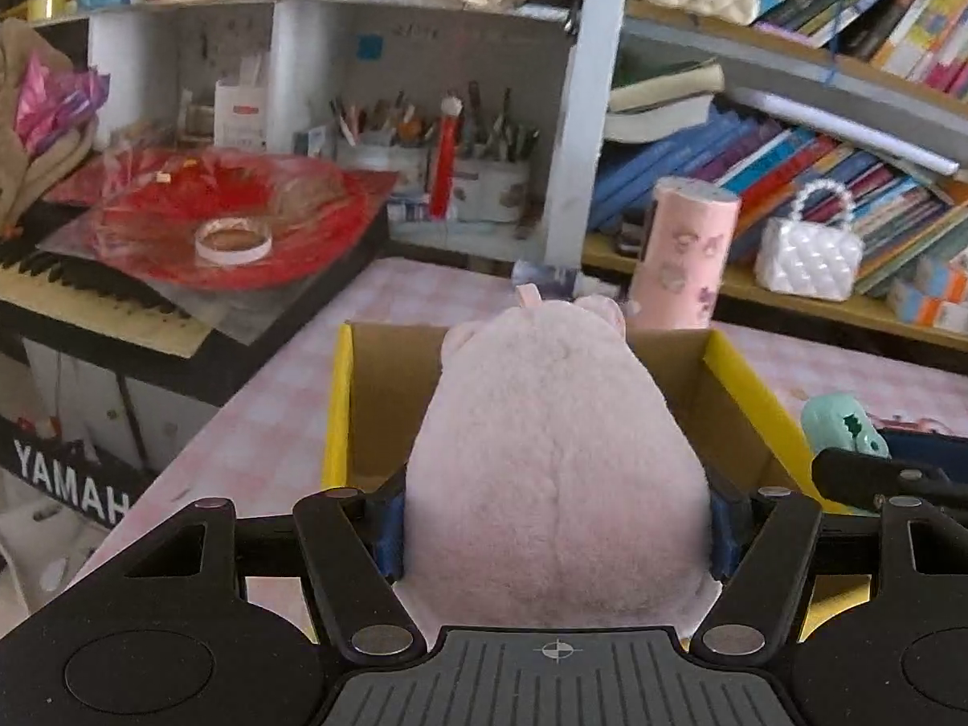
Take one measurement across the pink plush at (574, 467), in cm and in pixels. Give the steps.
Actual size: about 5.8 cm
Opposite edges: (406, 472), (699, 464)
Size in the image = sqrt((699 - 406)^2 + (472 - 464)^2) = 293 px
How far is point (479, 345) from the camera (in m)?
0.13
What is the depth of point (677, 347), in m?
0.38
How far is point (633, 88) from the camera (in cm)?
63.8
